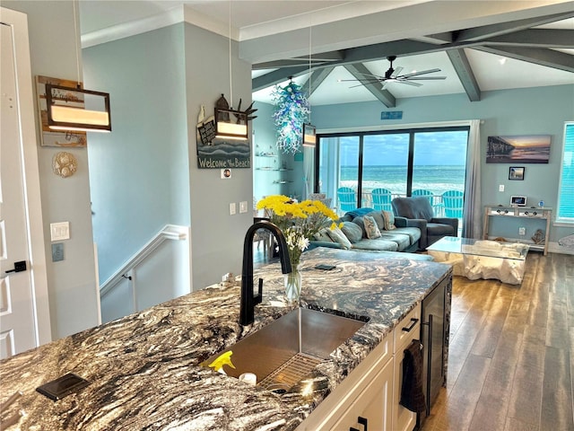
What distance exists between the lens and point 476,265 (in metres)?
5.29

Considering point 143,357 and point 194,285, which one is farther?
point 194,285

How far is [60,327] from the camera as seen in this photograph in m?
2.48

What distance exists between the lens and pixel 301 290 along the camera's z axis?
2020 mm

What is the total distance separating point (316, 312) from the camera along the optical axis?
71.3 inches

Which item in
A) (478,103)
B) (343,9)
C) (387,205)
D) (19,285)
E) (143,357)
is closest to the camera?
(143,357)

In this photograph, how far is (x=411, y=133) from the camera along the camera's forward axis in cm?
821

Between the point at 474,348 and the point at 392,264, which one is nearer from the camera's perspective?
the point at 392,264

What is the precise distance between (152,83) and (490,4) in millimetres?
2837

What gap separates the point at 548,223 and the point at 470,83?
2.81 m

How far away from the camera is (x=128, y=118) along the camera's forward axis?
3711 millimetres

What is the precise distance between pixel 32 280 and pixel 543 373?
364cm

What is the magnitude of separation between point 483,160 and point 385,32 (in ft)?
17.4

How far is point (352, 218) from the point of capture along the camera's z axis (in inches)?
243

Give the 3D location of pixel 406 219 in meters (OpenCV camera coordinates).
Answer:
(2.25, 0.08, 7.08)

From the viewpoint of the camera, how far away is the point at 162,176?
11.6ft

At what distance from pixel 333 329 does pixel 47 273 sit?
1.84 m

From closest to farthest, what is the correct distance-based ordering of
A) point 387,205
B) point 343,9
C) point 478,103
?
point 343,9, point 478,103, point 387,205

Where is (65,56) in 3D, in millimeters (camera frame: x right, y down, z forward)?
(-1413, -1018, 2414)

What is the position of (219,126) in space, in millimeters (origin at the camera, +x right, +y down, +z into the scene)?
(-471, -620, 2625)

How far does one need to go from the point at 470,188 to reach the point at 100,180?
257 inches

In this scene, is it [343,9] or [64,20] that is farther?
[343,9]

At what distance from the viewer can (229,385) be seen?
113 cm
